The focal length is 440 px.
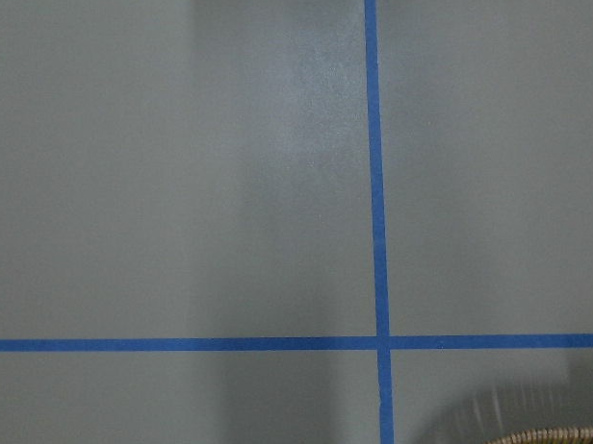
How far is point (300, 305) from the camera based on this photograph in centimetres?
35.9

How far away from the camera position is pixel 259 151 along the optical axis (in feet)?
1.269

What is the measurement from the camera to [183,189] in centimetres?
38.8

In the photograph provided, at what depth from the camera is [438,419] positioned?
0.331 meters

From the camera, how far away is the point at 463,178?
362mm

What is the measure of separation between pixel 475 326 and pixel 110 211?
12.53 inches

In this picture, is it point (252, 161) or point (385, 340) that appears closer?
point (385, 340)

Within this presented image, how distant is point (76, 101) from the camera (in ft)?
1.367

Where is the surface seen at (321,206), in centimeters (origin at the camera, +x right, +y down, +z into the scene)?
(2.1, -1.3, 37.2)

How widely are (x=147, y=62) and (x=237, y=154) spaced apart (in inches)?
5.04

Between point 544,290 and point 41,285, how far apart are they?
1.359 feet

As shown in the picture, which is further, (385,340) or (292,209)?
(292,209)

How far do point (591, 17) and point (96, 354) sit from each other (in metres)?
0.506

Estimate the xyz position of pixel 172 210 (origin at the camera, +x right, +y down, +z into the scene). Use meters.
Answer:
(-0.107, -0.010, 0.386)

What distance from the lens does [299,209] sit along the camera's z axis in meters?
0.373

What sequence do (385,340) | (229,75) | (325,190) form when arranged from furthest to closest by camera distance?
(229,75) > (325,190) > (385,340)

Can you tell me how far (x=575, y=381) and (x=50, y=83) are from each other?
1.693 feet

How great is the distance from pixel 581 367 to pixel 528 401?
0.155 ft

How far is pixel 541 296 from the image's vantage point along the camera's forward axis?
0.339m

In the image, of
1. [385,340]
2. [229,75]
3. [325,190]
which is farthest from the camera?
[229,75]

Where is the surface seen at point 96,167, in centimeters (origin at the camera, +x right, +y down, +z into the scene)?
(-18.0, -4.9, 40.1)

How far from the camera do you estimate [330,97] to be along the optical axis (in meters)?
0.388
